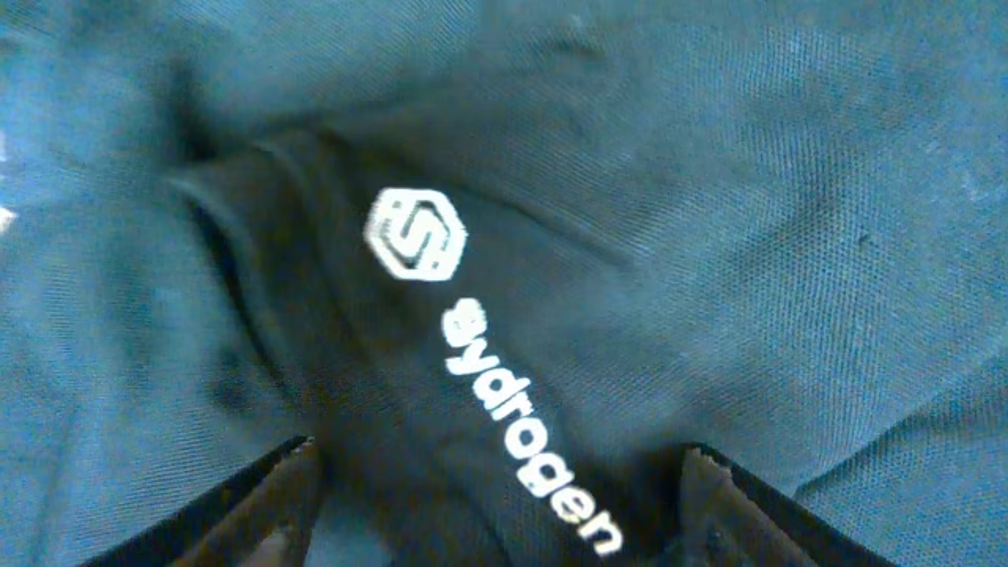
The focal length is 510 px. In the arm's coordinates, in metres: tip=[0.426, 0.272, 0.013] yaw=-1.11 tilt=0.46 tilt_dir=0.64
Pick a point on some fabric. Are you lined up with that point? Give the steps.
Fabric: pixel (715, 164)
Where the gripper would land: (503, 458)
Error right in the picture: about 0.039 m
Error up in the picture: about 0.056 m
Picture right, in the arm's axes = (cos(yaw), sin(yaw)) = (cos(-1.11), sin(-1.11)) = (0.445, -0.896)
Picture up, in the arm's axes = (-sin(yaw), cos(yaw)) = (0.896, 0.445)
Move = error right * picture right + error up * picture up = 0.039 * (0.445, -0.896) + 0.056 * (0.896, 0.445) = (0.068, -0.010) m
Target = tip + move = (0.426, 0.272) + (0.068, -0.010) = (0.494, 0.262) m
Distance to move = sqrt(0.068^2 + (-0.010)^2) = 0.069 m
Lined up (within 0.02 m)? 0.069 >= 0.02, so no
